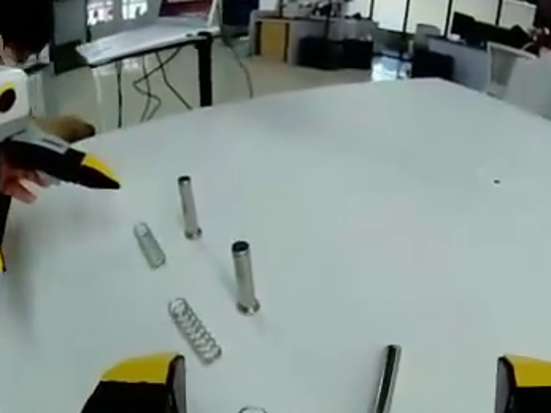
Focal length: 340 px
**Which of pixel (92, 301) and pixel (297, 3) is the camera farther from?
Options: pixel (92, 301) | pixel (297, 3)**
pixel (297, 3)

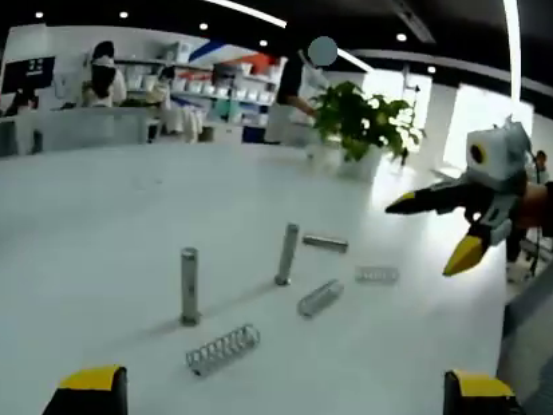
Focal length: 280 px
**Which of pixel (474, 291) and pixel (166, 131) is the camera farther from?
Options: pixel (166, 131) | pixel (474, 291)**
pixel (166, 131)

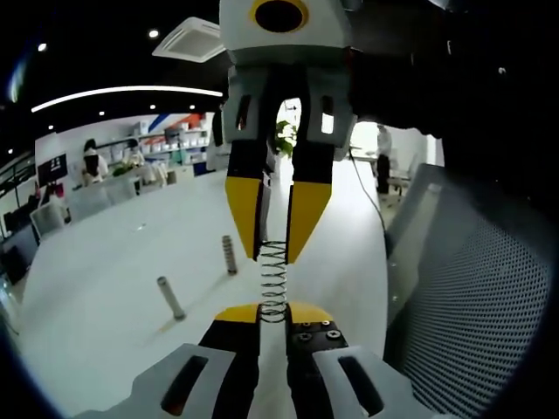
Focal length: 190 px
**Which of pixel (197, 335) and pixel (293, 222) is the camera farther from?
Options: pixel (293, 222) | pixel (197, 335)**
pixel (197, 335)

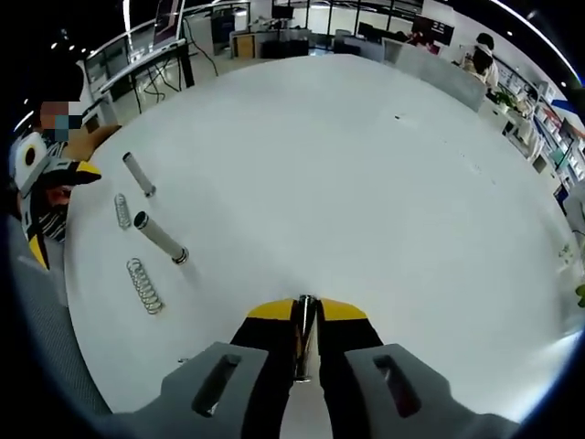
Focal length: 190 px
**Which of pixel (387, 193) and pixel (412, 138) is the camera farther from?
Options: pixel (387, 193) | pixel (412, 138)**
pixel (412, 138)

